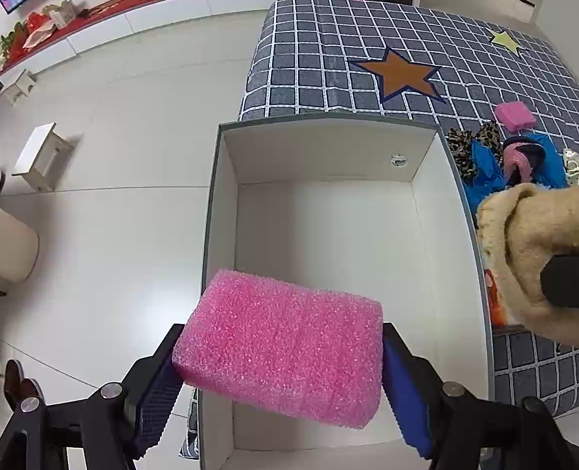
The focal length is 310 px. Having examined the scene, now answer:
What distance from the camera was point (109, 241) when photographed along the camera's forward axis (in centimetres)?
96.9

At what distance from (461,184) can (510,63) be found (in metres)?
0.493

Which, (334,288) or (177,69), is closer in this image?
(334,288)

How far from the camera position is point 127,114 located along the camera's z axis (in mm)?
1231

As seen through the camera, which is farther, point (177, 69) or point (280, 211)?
point (177, 69)

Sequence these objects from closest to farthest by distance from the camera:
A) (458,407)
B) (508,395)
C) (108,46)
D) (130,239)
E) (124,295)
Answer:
(458,407), (508,395), (124,295), (130,239), (108,46)

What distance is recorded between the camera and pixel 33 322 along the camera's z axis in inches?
33.80

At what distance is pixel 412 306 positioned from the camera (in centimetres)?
27.5

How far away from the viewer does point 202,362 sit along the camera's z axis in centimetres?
8.8

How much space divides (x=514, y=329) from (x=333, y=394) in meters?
0.255

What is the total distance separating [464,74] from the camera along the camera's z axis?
411mm

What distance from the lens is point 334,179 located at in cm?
33.1

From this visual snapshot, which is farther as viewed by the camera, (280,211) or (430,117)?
(430,117)

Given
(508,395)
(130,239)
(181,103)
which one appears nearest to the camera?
(508,395)

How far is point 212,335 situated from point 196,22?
203.9 cm

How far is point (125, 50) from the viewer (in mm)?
1502

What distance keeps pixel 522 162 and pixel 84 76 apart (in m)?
2.242

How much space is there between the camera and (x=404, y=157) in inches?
11.57

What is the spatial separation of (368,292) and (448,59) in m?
0.451

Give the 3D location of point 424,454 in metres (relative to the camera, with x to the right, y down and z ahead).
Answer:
(0.036, 0.057, 0.058)

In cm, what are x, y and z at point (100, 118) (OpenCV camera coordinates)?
(-95.4, -60.5, 125.4)

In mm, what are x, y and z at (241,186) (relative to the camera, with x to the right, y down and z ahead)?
(-53, -54, 334)

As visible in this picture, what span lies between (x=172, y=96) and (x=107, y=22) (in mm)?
984
